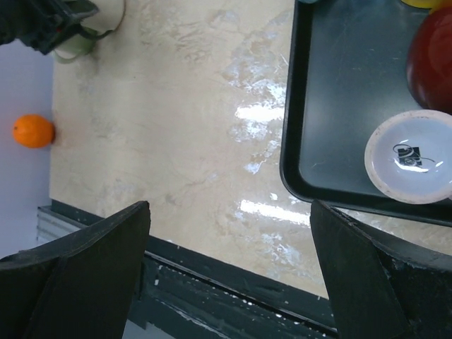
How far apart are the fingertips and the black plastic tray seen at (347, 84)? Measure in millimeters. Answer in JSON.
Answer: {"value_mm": 231}
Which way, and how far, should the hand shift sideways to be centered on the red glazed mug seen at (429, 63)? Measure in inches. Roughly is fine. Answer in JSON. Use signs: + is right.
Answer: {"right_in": 6}
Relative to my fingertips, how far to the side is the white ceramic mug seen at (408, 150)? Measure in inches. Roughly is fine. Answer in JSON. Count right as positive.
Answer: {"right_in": 5}
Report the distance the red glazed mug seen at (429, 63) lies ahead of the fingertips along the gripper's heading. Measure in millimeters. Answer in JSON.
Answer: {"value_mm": 130}
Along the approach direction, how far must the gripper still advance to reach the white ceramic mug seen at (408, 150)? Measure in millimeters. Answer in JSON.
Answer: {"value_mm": 59}
